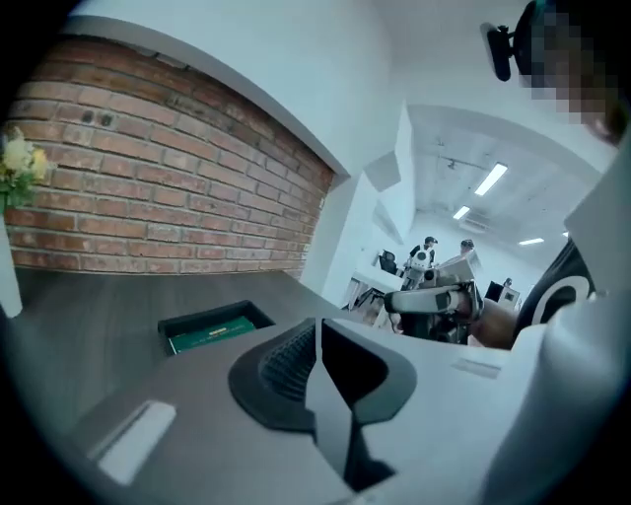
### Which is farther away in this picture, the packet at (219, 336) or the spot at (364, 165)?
the spot at (364, 165)

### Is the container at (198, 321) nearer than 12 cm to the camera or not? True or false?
false

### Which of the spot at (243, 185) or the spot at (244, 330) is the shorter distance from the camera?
the spot at (244, 330)

